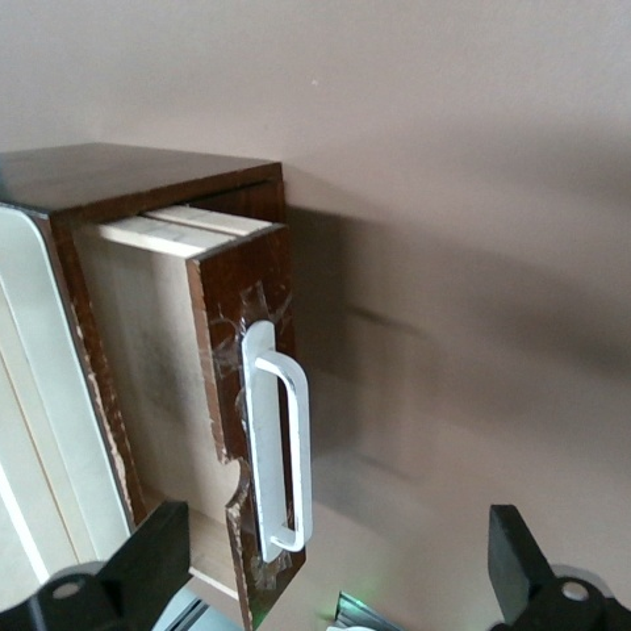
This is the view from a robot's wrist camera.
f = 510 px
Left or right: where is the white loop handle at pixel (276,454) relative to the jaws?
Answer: Left.
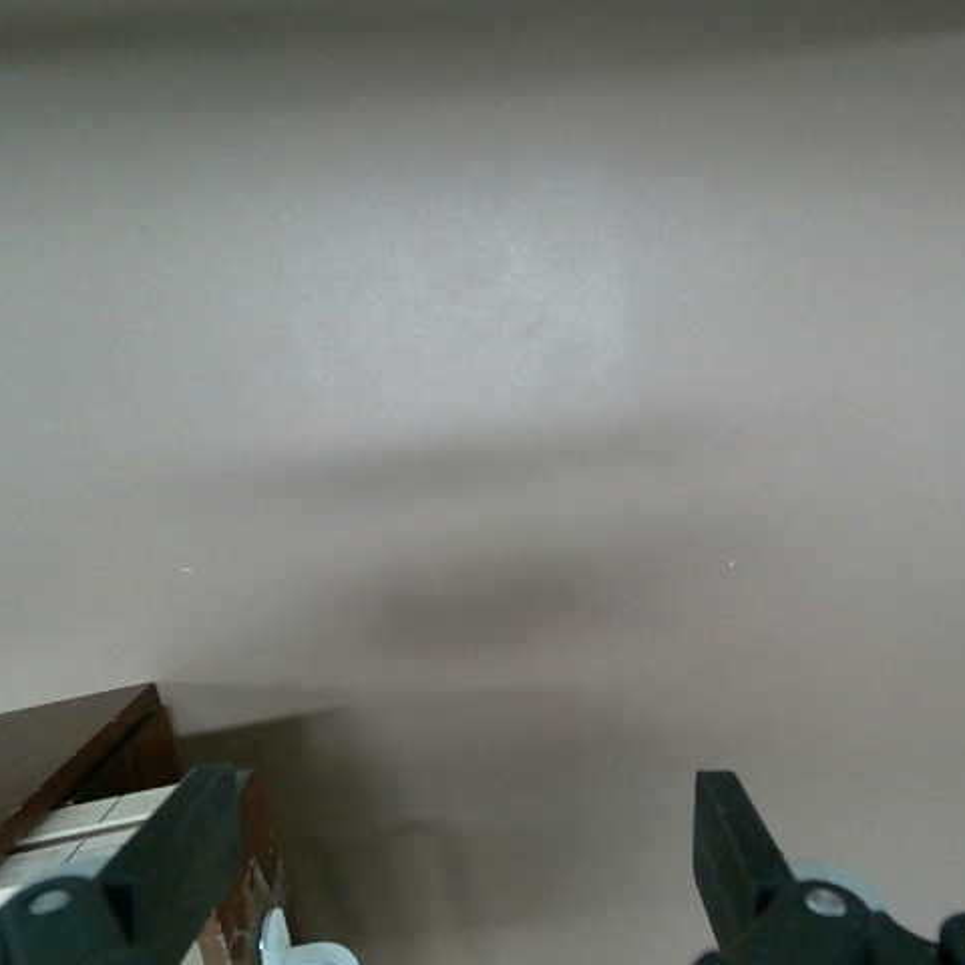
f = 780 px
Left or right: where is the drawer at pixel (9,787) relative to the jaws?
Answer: Left.
